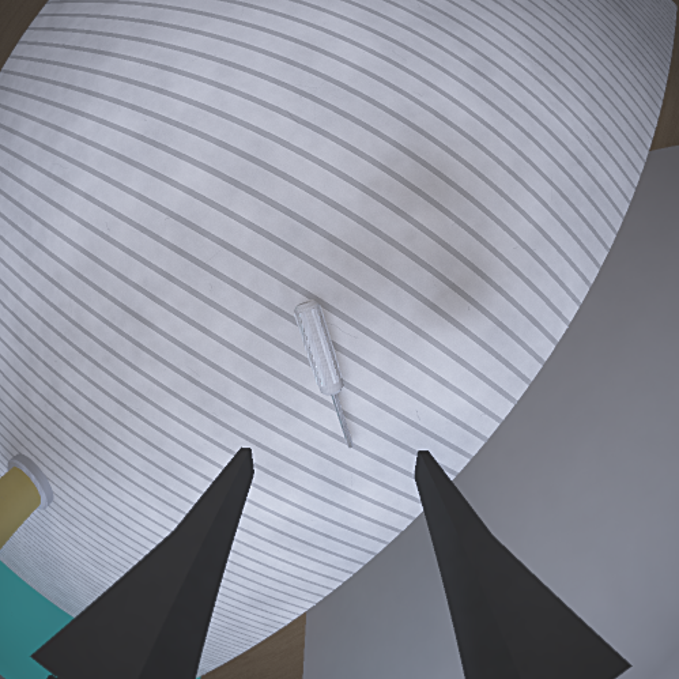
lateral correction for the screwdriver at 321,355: 0.4 inches to the left
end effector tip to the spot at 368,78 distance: 11.1 inches
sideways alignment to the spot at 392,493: 2.3 inches to the right
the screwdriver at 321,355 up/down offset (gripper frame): 0.5 inches up
